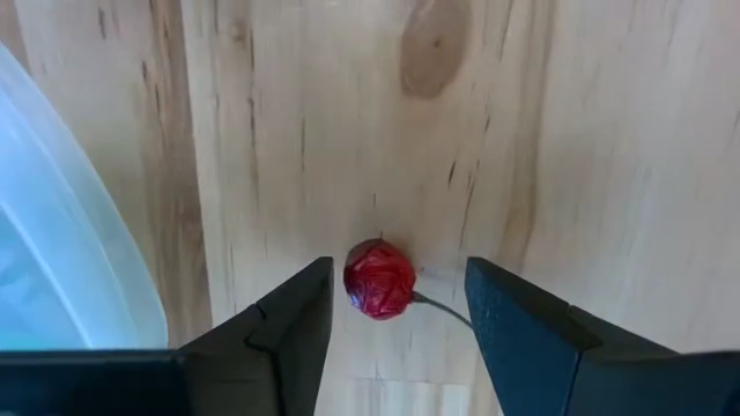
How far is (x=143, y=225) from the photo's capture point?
11.3cm

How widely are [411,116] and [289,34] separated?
1.47 inches

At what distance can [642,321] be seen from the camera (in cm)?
11.5

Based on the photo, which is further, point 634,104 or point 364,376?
point 364,376

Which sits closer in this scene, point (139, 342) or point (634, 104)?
point (634, 104)

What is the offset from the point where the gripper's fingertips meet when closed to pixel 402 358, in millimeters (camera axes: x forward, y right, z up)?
(14, 0, -30)

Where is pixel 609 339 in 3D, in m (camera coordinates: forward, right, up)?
(0.062, 0.040, -0.021)

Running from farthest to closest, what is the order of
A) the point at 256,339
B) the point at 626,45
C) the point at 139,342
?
the point at 139,342 > the point at 626,45 > the point at 256,339

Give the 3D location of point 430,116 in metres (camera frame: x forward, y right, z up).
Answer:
(0.100, 0.015, 0.025)

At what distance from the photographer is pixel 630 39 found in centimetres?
9.2

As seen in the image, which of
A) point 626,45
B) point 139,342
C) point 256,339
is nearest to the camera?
point 256,339

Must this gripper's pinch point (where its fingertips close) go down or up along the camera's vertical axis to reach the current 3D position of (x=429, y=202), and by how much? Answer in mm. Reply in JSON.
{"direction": "up", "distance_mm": 22}

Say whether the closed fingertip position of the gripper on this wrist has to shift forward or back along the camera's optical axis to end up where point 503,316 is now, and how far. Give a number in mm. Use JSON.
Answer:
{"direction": "back", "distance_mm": 27}

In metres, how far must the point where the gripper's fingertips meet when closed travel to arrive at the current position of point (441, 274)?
0.011

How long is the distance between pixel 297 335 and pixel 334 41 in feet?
0.234

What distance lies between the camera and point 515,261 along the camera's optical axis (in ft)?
0.365

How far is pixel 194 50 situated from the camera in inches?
3.82

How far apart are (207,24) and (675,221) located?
0.454ft

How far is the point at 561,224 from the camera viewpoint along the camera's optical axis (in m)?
0.107

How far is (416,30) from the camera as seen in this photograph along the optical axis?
9.3cm

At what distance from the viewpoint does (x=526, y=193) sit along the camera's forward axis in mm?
105

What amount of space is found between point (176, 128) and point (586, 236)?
12.0 centimetres

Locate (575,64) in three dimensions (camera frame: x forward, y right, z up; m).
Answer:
(0.094, 0.051, 0.037)

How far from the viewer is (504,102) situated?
98mm

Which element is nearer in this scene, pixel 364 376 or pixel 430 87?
pixel 430 87

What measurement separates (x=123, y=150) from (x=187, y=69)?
31 mm

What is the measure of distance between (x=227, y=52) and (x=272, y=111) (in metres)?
0.018
